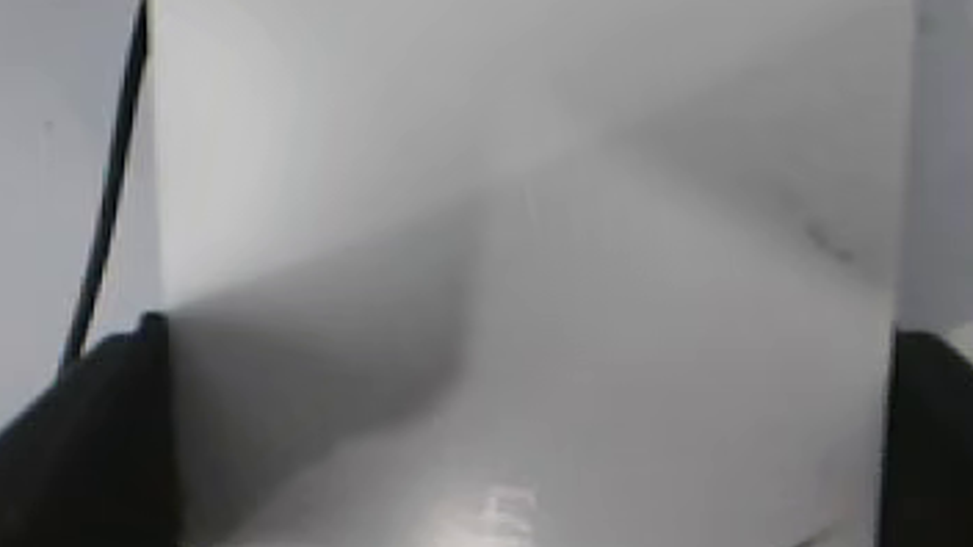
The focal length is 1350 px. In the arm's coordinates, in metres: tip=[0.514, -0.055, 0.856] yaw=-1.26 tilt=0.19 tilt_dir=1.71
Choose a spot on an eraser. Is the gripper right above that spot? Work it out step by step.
Eraser: at (523, 327)
Where the gripper would land: (515, 421)
Error right in the picture ≈ 0.003 m
Error up in the picture ≈ 0.015 m
Picture right, in the arm's axes = (cos(yaw), sin(yaw)) = (cos(-1.26), sin(-1.26)) = (0.306, -0.952)
Picture up, in the arm's axes = (-sin(yaw), cos(yaw)) = (0.952, 0.306)
Move = error right * picture right + error up * picture up = 0.003 * (0.306, -0.952) + 0.015 * (0.952, 0.306) = (0.015, 0.002) m
New position = tip + move = (0.514, -0.055) + (0.015, 0.002) = (0.529, -0.053) m
Distance to move = sqrt(0.015^2 + 0.002^2) = 0.015 m
Lined up (within 0.02 m)? 0.015 < 0.02, so yes
